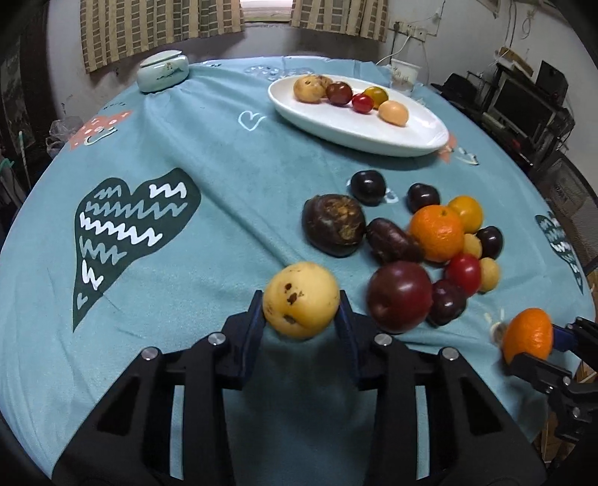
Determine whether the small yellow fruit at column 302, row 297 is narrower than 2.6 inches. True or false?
true
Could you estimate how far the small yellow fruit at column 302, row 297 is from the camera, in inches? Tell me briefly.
Depth: 4 inches.
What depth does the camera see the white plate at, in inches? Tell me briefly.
11 inches from the camera.
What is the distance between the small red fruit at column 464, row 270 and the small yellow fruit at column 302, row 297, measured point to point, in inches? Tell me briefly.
Somewhere around 5 inches.
